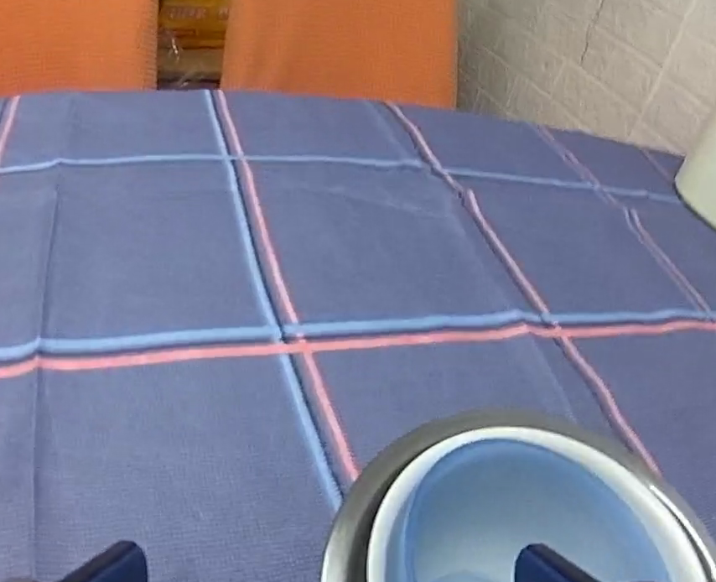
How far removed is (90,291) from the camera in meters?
0.263

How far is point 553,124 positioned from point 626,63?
0.179 m

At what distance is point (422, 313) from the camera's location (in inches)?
12.04

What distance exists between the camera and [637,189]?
530mm

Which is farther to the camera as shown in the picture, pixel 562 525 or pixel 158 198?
pixel 158 198

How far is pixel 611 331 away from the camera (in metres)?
0.338

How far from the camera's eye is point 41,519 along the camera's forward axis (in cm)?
17.5

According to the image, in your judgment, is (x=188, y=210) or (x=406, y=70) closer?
(x=188, y=210)

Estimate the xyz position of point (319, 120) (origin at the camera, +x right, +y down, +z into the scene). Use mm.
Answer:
(-28, -128, 454)

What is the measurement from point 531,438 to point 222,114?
33.2 cm

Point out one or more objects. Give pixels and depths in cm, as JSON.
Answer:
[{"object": "light blue bowl", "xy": [480, 555], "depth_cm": 19.7}, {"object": "metal bowl", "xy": [346, 537], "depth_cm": 15.2}, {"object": "white bowl", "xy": [390, 512], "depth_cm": 15.7}]

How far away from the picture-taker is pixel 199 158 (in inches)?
14.68

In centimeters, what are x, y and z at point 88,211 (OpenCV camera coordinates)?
(-14.1, -4.6, 30.9)

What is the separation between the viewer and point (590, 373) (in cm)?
30.4

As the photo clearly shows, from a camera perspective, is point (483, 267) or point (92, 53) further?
point (92, 53)

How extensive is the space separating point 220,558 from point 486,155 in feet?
1.261

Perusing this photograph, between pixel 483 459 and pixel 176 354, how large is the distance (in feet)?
0.431

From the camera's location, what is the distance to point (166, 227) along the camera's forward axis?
31.1cm
